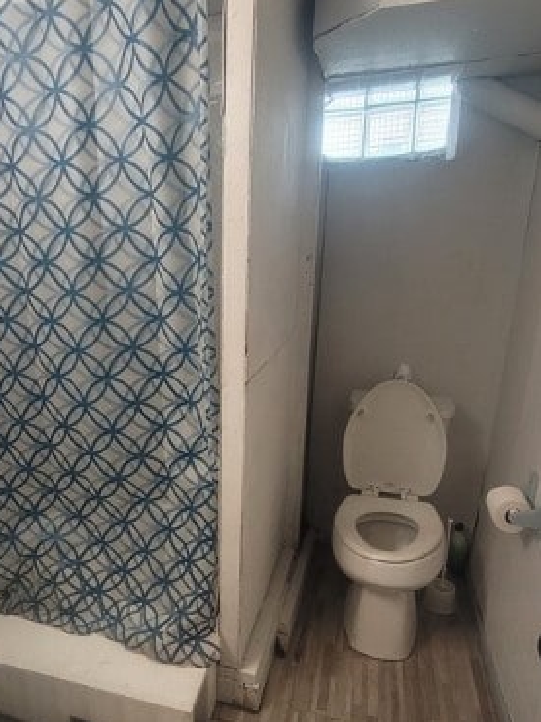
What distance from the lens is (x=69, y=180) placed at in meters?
1.39

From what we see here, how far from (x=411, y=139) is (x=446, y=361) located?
0.86m

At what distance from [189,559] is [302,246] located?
1.16 meters

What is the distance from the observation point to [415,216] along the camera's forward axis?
2431 mm

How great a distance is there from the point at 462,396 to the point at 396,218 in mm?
767

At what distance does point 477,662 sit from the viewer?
6.68 ft

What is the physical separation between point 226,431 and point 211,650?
26.8 inches

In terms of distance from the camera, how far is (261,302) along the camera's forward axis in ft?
5.04

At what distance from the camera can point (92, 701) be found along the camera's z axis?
1439mm

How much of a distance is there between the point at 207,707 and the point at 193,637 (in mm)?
237

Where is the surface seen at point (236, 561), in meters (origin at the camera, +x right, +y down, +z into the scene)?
(-0.11, 0.59, 1.57)

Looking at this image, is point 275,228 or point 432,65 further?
point 432,65

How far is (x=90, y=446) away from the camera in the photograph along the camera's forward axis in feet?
5.05

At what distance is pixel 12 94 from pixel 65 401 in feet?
2.56

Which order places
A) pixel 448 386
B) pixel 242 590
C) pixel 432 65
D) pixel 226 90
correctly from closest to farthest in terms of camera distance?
1. pixel 226 90
2. pixel 242 590
3. pixel 432 65
4. pixel 448 386

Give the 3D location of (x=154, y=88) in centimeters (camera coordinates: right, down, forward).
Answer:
(-29, -61, 135)

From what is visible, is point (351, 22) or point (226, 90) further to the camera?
point (351, 22)

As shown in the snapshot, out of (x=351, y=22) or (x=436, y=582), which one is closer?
(x=351, y=22)

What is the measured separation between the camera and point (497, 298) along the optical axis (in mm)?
2455

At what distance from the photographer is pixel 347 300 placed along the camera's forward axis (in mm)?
2525

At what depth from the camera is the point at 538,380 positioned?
1948mm

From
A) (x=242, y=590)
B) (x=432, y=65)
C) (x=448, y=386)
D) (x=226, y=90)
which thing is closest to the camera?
(x=226, y=90)

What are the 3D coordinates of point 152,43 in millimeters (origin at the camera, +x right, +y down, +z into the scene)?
(-286, -697, 1339)
